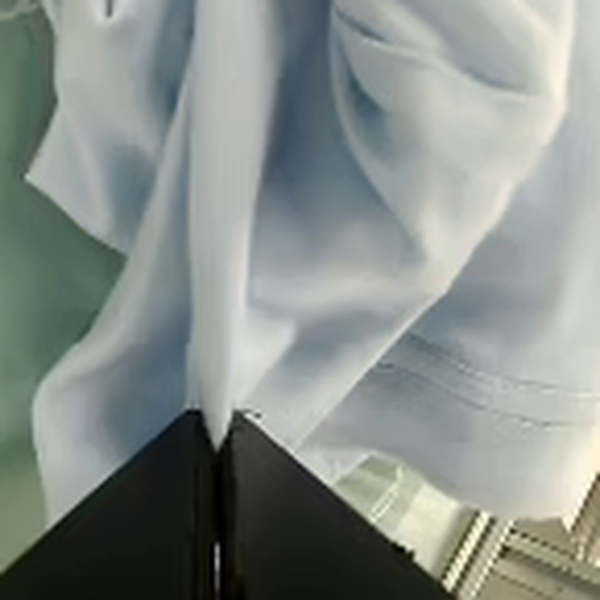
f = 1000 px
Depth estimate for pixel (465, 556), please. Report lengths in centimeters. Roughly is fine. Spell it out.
Forty centimetres
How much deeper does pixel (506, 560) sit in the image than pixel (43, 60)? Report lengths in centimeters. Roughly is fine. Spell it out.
Twenty-four centimetres
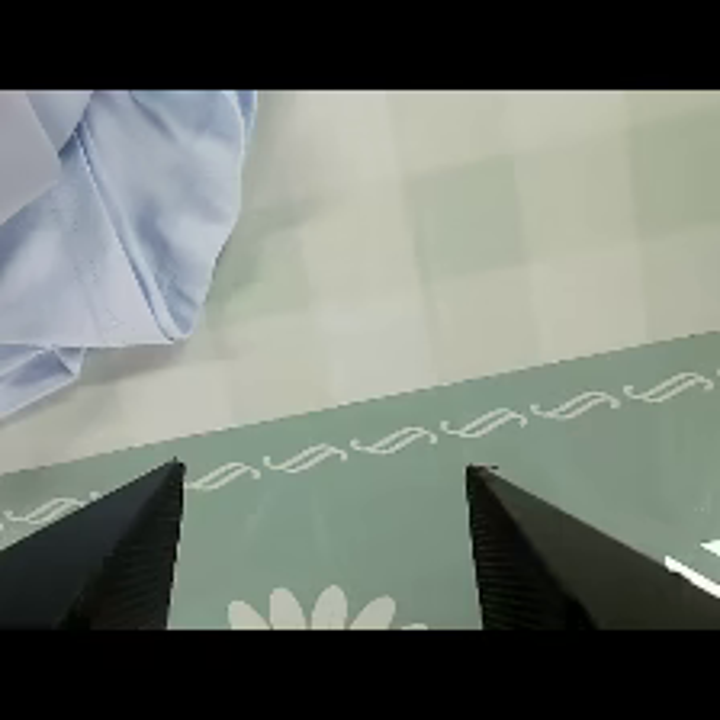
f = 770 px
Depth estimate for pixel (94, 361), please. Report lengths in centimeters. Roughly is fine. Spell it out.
Twenty-nine centimetres
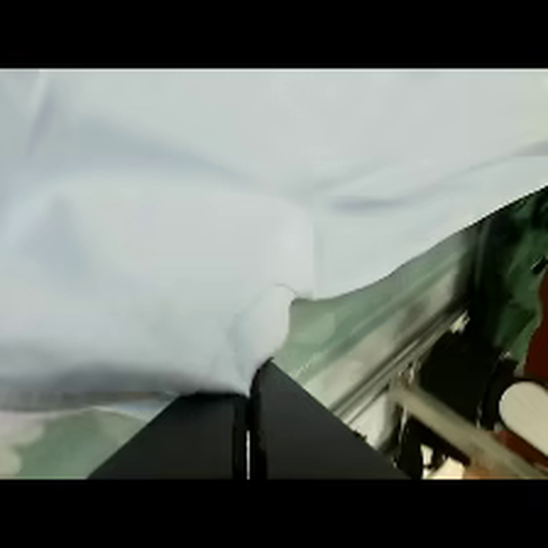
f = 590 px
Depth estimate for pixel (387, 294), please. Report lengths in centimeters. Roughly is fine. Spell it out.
Fifty-six centimetres
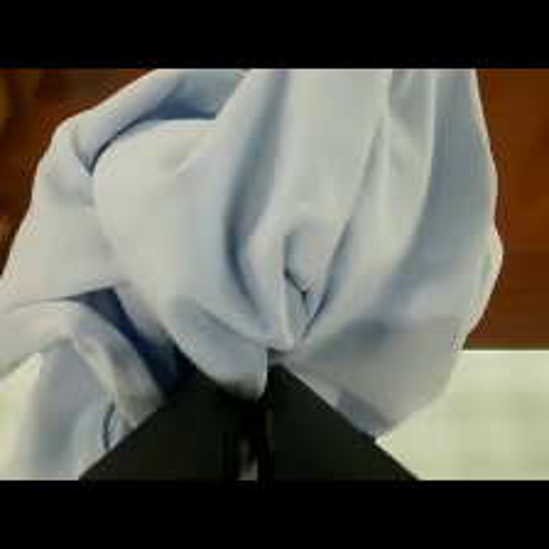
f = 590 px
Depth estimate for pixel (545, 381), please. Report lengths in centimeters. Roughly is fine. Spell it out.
Sixty-nine centimetres
